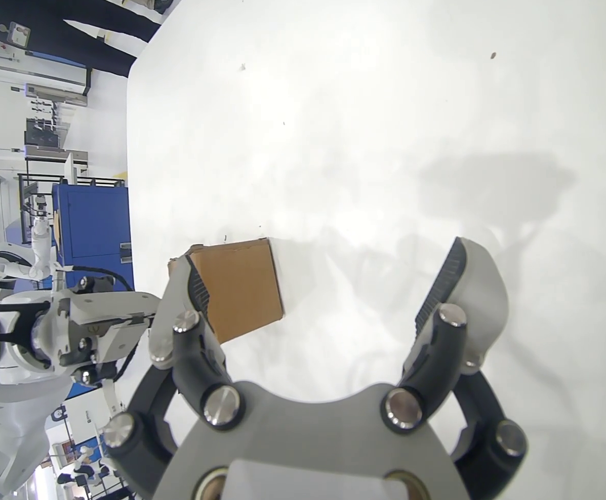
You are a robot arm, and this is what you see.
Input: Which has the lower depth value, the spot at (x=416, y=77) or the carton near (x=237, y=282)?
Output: the spot at (x=416, y=77)
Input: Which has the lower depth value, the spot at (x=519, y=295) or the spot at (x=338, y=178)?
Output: the spot at (x=519, y=295)
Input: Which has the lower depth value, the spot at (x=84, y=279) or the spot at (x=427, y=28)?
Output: the spot at (x=427, y=28)
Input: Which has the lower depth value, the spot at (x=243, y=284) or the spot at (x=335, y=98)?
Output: the spot at (x=335, y=98)
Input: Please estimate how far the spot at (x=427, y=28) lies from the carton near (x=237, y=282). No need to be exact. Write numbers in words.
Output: two hundred thirty-seven millimetres
